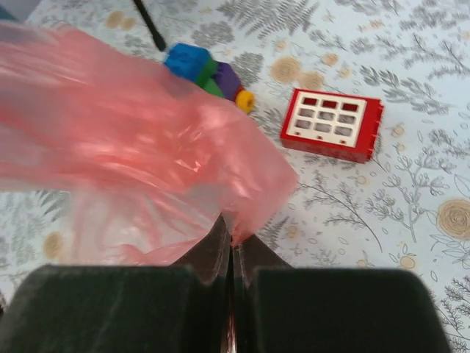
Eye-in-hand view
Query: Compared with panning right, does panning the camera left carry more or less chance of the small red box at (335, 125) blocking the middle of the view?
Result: Less
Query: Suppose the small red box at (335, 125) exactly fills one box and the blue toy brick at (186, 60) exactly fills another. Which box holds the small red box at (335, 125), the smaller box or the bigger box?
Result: The bigger box
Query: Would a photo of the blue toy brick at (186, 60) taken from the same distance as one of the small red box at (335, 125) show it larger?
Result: No
